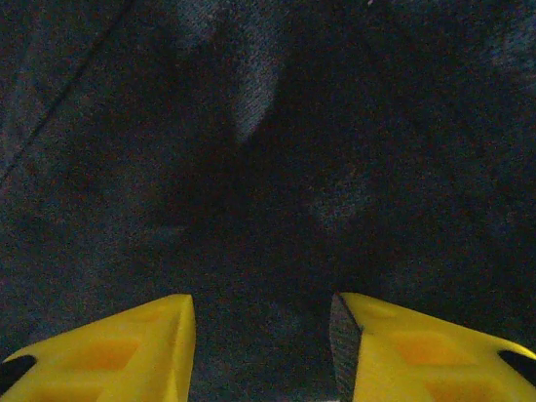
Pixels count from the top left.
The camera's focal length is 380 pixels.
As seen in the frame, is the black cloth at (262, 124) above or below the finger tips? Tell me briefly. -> In the frame, the black cloth at (262, 124) is above the finger tips.
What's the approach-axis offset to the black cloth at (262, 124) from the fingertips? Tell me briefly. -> Looks like 7 millimetres.
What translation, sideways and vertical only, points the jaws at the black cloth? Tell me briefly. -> The offset is 0 millimetres left and 46 millimetres up.
